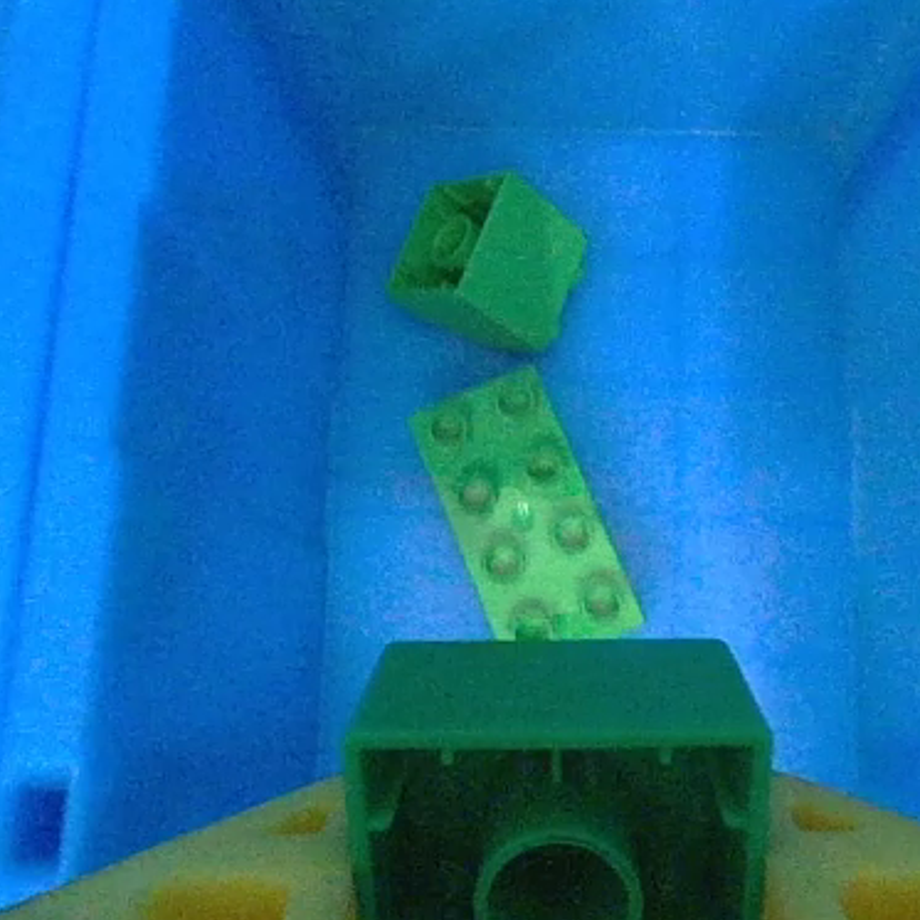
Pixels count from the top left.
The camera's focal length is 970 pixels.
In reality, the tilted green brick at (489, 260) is 0.043m wide.
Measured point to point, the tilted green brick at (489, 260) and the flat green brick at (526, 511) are 0.057m apart.
